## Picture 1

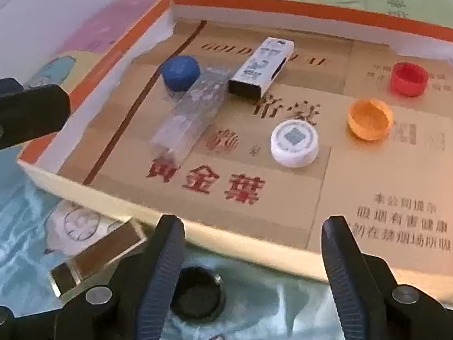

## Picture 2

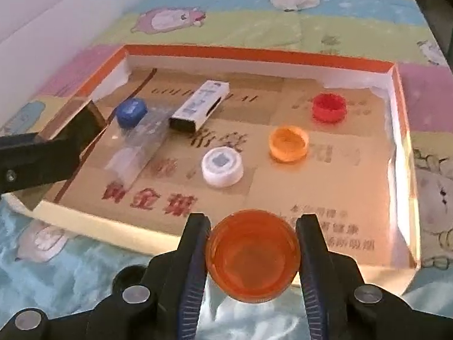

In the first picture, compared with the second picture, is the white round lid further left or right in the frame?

right

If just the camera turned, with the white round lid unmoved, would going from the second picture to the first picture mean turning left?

yes

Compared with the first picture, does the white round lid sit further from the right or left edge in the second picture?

right

